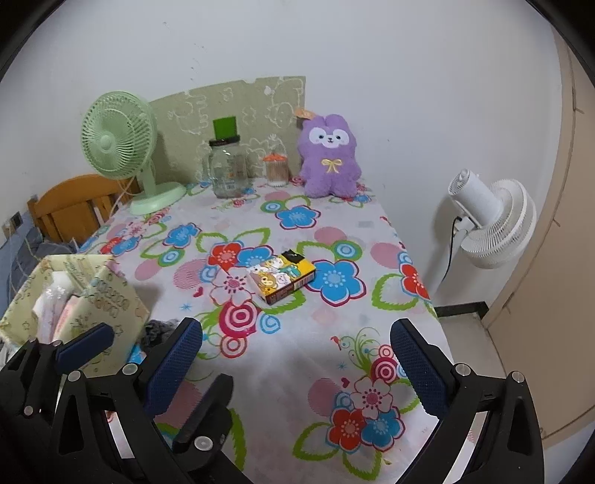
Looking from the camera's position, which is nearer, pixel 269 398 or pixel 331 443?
pixel 331 443

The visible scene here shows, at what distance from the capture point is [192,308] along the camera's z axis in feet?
0.843

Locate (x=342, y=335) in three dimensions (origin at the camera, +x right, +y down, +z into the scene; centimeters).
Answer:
(4.9, 8.4, 22.7)

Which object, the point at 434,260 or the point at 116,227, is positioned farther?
the point at 434,260

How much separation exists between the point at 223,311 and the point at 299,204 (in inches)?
11.32

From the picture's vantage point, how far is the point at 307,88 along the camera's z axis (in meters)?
0.466

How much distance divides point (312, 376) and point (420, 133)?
653mm

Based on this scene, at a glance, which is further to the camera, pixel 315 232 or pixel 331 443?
pixel 315 232

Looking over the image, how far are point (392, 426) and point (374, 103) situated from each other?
2.132ft

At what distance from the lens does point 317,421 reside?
15.7cm

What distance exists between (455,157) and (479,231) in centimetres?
24.6

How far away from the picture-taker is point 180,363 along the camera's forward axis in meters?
0.083

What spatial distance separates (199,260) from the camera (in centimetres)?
33.1

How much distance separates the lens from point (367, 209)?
449 millimetres

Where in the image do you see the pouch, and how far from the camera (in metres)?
[159, 329], 0.170 metres

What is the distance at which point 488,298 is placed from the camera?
94.4 cm

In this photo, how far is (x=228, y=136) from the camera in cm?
43.0

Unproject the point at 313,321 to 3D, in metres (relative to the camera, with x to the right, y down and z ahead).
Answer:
(0.019, 0.072, 0.243)
